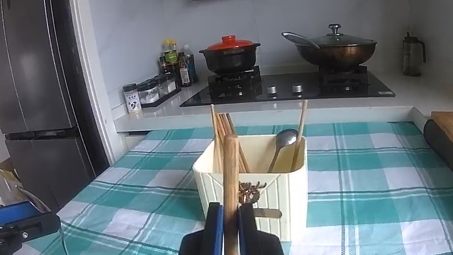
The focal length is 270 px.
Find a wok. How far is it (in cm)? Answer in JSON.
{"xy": [334, 51], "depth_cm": 83.7}
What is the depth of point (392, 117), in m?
0.691
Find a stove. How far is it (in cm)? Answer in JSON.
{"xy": [246, 86], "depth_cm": 104.4}
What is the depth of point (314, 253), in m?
0.357
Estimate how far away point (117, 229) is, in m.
0.468
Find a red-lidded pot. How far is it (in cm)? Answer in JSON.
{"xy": [232, 55], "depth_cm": 100.8}
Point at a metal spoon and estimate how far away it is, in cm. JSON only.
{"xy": [285, 138], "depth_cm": 44.2}
